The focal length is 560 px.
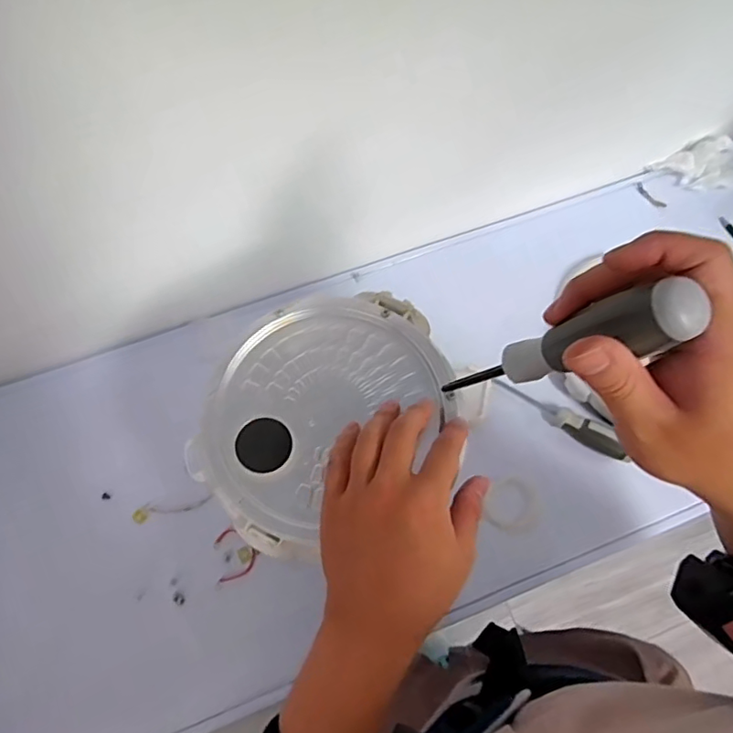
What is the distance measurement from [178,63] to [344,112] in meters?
0.222

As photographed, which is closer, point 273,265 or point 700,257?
point 700,257

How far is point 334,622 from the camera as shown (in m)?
0.337

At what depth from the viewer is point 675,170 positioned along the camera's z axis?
2.497 feet

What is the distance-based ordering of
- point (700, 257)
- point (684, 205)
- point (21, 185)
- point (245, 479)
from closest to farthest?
point (700, 257) < point (245, 479) < point (21, 185) < point (684, 205)

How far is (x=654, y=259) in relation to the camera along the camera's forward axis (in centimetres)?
24.5

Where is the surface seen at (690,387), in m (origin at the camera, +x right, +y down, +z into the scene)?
(0.142, 0.009, 0.248)

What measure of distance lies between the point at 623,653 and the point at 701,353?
0.432 meters

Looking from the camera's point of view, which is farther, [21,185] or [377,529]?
[21,185]

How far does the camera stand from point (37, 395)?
0.664 meters

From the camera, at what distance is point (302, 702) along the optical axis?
0.325 metres

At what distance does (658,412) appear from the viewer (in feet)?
0.834

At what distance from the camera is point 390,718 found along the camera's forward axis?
1.674 ft

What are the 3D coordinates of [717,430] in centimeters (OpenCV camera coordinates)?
(15.5, 2.8, 25.0)

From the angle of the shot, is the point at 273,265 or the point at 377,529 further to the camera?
the point at 273,265

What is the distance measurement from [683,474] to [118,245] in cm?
72.4

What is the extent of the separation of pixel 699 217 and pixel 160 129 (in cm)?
71.7

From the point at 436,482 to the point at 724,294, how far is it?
0.612 feet

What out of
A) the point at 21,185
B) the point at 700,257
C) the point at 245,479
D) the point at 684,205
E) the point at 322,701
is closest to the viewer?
the point at 700,257

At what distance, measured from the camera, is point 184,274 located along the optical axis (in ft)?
2.663

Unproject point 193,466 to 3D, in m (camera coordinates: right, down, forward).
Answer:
(-0.130, 0.075, 0.424)

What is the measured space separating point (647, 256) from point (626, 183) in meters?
0.605

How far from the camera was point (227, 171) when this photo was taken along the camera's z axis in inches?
30.87
